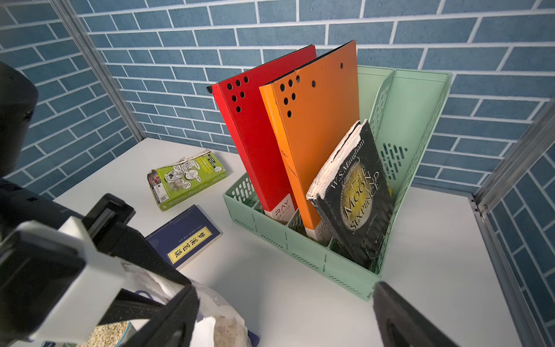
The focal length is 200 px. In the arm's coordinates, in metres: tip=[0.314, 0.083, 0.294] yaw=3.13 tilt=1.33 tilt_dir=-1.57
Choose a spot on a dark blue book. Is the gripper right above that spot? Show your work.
Dark blue book: at (185, 236)
Going straight down, the gripper lands: below the image
Gap right in the image ≈ -0.245 m
Gap up in the image ≈ 0.229 m
Image right, in the arm's axes = (cos(yaw), sin(yaw)) = (cos(3.13), sin(3.13)) = (-1.000, 0.012)
Image up, in the arm's axes = (-sin(yaw), cos(yaw)) = (-0.012, -1.000)
Move = gap right × image right + gap up × image up = -0.245 × (-1.000, 0.012) + 0.229 × (-0.012, -1.000) = (0.242, -0.232) m
Goal = tip + move = (0.314, 0.083) + (0.242, -0.232) = (0.556, -0.149) m
Distance to move = √(0.242² + (-0.232)²) = 0.335 m
Lined up (within 0.02 m)? 0.335 ≥ 0.02, so no
